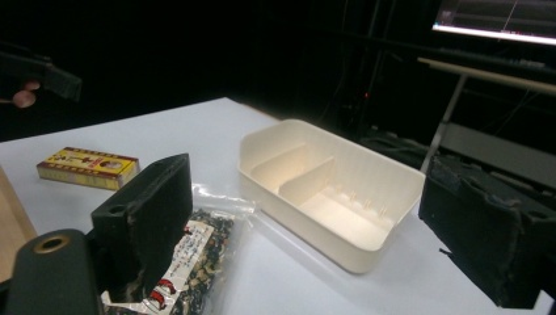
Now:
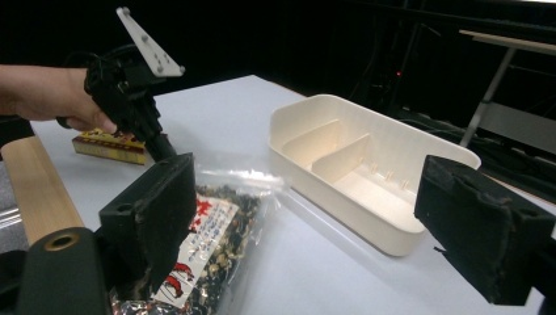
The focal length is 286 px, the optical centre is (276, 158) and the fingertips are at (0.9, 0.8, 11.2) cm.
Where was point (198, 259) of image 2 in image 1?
[179, 274]
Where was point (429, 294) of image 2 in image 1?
[387, 308]
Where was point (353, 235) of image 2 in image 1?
[318, 254]
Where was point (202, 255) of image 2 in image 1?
[183, 271]
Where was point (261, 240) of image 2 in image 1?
[235, 259]
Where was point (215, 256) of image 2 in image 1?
[195, 272]
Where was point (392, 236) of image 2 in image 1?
[354, 255]
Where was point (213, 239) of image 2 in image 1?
[192, 256]
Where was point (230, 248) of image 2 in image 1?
[208, 264]
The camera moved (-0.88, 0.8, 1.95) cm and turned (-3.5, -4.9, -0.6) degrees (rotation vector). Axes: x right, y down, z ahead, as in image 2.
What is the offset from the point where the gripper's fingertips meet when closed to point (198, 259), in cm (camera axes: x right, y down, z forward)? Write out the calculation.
Match in image 1: (179, 274)
Lens distortion: small
Corrected for the turn = (179, 274) rotated by (3.5, 4.9, 0.6) degrees = (206, 251)
Shift in x = 206 - 198 = 8 px, too small to triangulate
Estimated depth: about 25.6 cm
Right of the camera = (x - centre x) * depth / focal length = (198 - 276) * 25.6 / 286 = -7.0 cm
Down from the camera = (y - centre y) * depth / focal length = (259 - 158) * 25.6 / 286 = 9.0 cm
Offset = (right, down, depth) - fingertips = (-7.0, 9.0, 25.6) - (0.9, 0.8, 11.2) = (-7.9, 8.2, 14.4) cm
Between the fingers? no
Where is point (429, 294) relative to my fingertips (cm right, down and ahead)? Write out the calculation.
Match in image 1: (387, 308)
Lens distortion: small
Corrected for the turn = (387, 308) rotated by (3.5, 4.9, 0.6) degrees = (411, 293)
Shift in x = 411 - 429 = -18 px
Pixels from centre = 411 - 276 = 135 px
Depth = (focal length * move right - pixels from centre * move ahead) / shift = (286 * (-0.88) - 135 * 1.95) / (-18) = (-251.68 - 263.25) / (-18) = -514.93 / (-18) = 28.6 cm
Right of the camera: about 15.5 cm
Down from the camera: about 13.8 cm
Offset = (right, down, depth) - fingertips = (15.5, 13.8, 28.6) - (0.9, 0.8, 11.2) = (14.6, 13.0, 17.4) cm
Between the fingers? no
